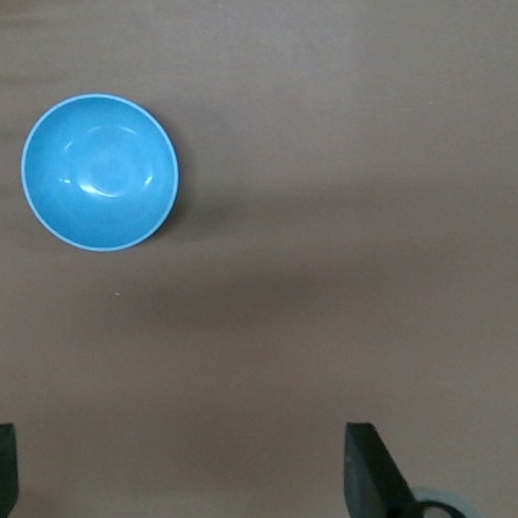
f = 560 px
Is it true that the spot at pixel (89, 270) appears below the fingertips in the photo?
No.
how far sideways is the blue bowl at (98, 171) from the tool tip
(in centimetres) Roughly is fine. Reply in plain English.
The lateral offset of the blue bowl at (98, 171) from the gripper fingertips is 10 cm left.
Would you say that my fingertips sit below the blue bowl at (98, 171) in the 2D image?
Yes.
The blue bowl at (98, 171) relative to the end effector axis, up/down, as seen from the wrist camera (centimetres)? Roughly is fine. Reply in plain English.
Aligning the fingers with the blue bowl at (98, 171), as seen in the wrist camera, takes a vertical move of 8 cm up.
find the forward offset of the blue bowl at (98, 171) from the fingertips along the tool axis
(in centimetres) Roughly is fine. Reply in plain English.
Ignoring sideways offset, the blue bowl at (98, 171) is ahead of the fingertips along the approach axis by 35 cm.
